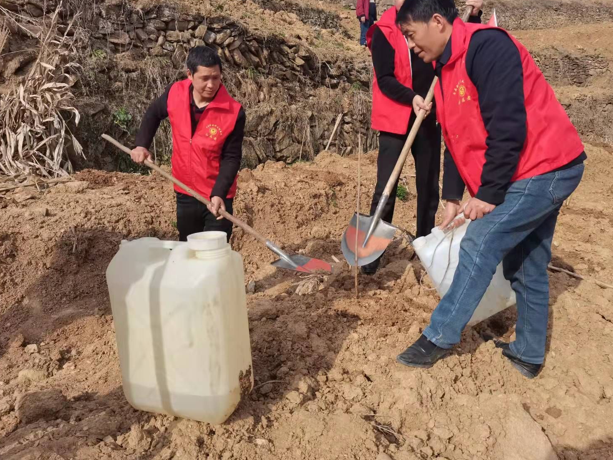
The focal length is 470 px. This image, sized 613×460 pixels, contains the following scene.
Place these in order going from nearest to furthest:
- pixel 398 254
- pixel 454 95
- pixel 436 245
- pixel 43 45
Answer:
pixel 454 95
pixel 436 245
pixel 398 254
pixel 43 45

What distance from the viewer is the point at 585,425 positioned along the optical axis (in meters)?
2.20

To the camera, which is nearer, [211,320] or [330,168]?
[211,320]

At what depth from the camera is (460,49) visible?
198cm

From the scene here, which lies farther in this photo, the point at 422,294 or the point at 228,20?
the point at 228,20

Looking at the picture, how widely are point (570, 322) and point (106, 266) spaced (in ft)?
11.6

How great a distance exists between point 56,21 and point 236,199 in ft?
10.2

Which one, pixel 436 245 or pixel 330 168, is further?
pixel 330 168

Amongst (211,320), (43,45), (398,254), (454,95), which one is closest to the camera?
(211,320)

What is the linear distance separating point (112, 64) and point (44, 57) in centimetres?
96

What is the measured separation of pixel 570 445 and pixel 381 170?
76.3 inches

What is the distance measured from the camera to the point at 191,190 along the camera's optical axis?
2.85 metres

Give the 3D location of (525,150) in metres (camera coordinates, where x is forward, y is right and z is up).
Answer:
(2.00, 0.94, 0.34)

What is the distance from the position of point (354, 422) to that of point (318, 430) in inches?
6.4

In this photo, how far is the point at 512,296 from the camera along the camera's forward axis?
2.58m

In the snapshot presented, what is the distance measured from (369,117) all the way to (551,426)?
23.0ft

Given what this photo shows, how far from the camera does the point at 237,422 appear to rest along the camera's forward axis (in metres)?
1.93

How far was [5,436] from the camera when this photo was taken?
1.94 metres

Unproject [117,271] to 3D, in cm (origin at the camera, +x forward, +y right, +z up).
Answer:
(179, -71, -16)

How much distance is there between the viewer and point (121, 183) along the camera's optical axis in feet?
16.2

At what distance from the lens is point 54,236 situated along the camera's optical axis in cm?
384

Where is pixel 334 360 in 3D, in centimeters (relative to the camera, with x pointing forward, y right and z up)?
(248, 15, -69)

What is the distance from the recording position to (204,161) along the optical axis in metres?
2.98
